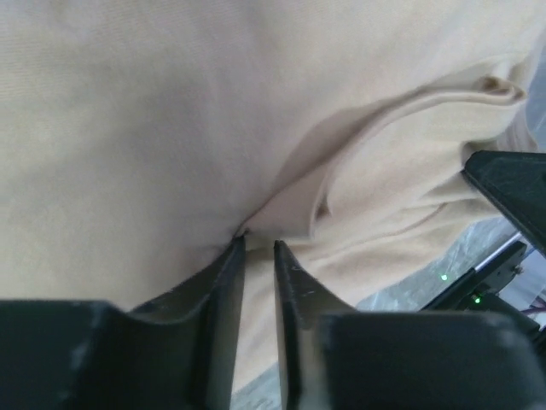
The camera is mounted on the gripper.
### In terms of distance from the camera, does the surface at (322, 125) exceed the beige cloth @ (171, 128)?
yes

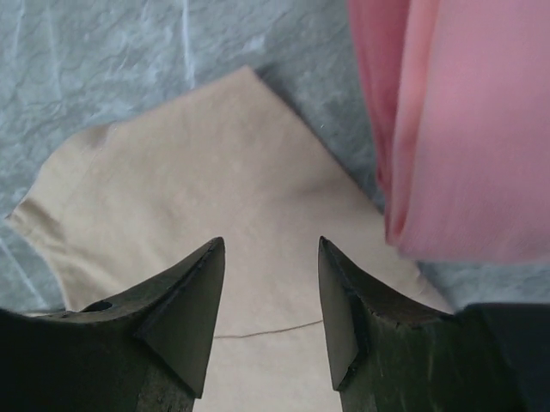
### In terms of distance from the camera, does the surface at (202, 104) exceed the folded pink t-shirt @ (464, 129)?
yes

